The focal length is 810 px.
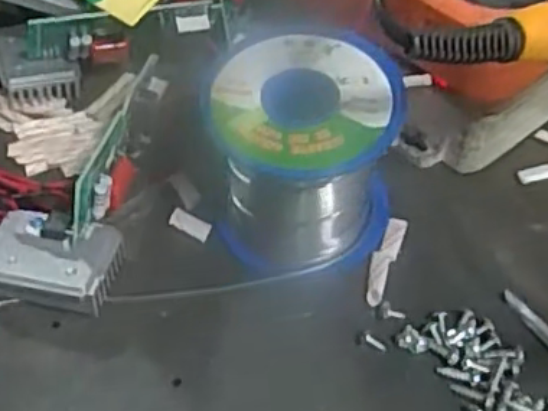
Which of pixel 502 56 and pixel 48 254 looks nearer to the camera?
pixel 502 56

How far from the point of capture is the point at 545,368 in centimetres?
27.1

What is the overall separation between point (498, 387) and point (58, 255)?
0.508 feet

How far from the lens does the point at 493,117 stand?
30.7 centimetres

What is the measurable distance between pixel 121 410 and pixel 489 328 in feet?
0.416

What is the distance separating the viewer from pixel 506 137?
1.055 feet

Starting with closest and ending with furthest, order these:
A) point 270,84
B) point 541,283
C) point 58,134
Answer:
point 270,84
point 541,283
point 58,134

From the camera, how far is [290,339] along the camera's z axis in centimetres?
27.7

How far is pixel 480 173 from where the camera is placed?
13.03 inches

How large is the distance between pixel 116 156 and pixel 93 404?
0.090m

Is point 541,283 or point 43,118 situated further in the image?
point 43,118

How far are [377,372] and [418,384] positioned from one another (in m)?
0.014

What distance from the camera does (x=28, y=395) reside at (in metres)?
0.261

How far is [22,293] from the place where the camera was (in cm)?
28.1

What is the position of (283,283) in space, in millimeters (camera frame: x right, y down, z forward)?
(3, 28, 290)

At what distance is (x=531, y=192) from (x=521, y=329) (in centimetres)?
6.7

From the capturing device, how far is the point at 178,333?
278mm

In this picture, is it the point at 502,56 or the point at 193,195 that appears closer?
the point at 502,56

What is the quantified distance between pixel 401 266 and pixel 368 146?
64 mm

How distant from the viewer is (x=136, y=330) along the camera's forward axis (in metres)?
0.278

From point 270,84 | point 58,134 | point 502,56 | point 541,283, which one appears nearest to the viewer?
point 502,56

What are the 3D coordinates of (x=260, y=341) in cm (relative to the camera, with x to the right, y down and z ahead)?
(-0.5, 4.6, 27.6)

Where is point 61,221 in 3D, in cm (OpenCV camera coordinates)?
(-7.5, 0.6, 28.2)
